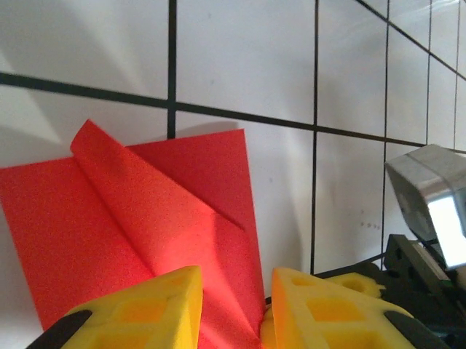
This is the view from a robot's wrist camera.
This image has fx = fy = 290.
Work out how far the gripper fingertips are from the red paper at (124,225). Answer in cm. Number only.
4.7
